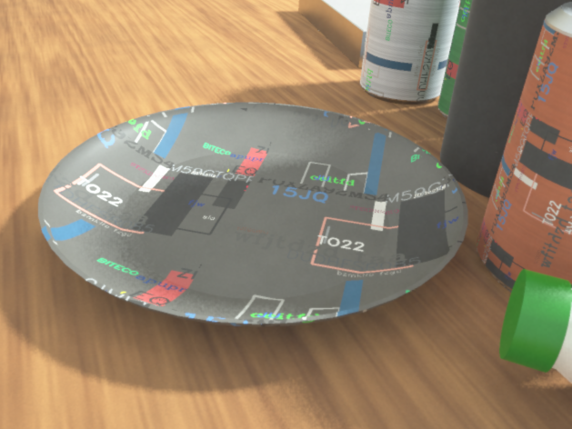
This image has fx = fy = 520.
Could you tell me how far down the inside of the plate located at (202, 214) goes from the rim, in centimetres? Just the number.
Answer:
2
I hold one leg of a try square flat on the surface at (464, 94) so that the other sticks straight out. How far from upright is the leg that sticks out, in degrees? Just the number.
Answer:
89
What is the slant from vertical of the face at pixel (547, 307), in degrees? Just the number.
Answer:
56
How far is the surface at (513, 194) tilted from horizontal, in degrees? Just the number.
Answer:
90
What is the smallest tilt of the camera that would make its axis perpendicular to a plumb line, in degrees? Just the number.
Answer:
33
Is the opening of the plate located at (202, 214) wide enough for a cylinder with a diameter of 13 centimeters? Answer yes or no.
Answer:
Yes.
